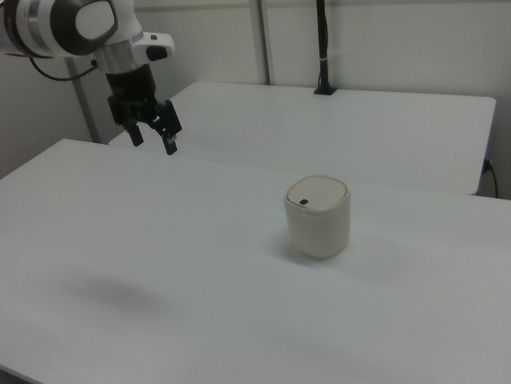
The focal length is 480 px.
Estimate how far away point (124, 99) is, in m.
0.821
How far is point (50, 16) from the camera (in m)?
0.650
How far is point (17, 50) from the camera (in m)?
0.720
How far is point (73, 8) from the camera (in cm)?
65.7
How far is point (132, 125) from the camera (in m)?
0.921
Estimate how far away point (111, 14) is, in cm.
70.9
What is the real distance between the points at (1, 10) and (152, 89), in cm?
24.8
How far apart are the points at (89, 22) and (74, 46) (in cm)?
4.0
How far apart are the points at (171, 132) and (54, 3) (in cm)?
27.2
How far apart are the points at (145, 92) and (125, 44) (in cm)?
8.9
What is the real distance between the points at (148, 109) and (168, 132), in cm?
5.4
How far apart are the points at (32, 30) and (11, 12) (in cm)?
4.7
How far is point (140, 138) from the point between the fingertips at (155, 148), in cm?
4.6
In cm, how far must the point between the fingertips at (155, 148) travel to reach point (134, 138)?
4.8
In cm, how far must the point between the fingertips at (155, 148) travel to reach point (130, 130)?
5.8
